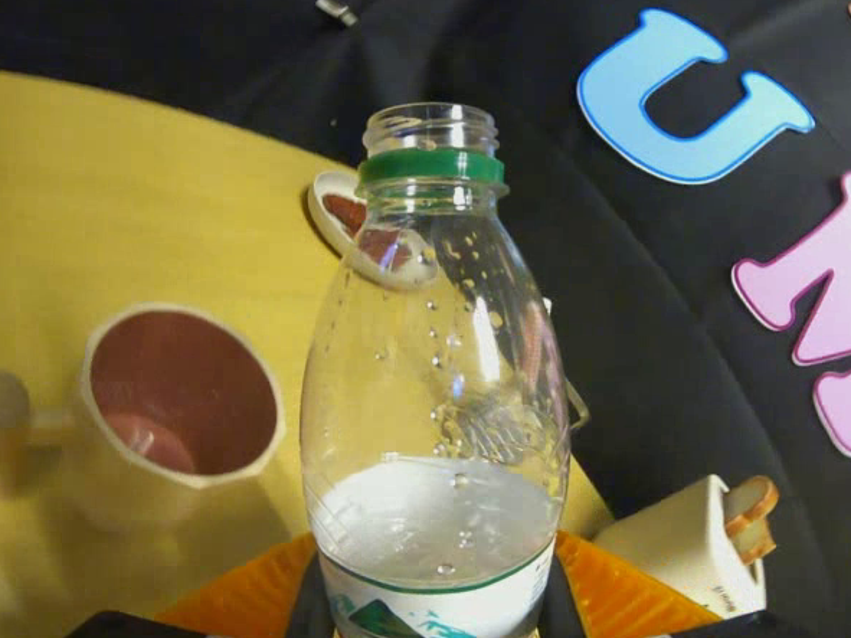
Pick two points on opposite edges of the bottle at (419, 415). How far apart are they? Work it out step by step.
Physical size ≈ 5.7 cm
Opposite edges: (303, 421), (566, 409)
Size in pixels = √((566 − 303)² + (421 − 409)²) = 263 px
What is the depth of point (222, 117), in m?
0.817
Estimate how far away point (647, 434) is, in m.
0.577
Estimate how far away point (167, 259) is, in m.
0.361
